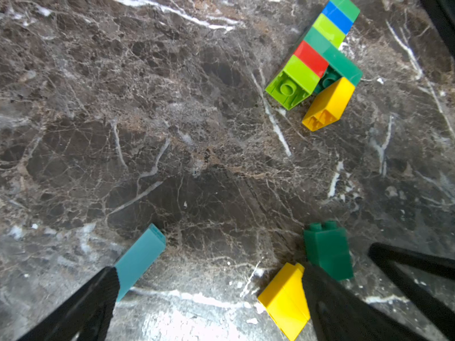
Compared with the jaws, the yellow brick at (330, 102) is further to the right in the image.
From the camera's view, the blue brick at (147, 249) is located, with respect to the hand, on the left.
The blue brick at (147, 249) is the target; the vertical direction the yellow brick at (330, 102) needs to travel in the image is down.
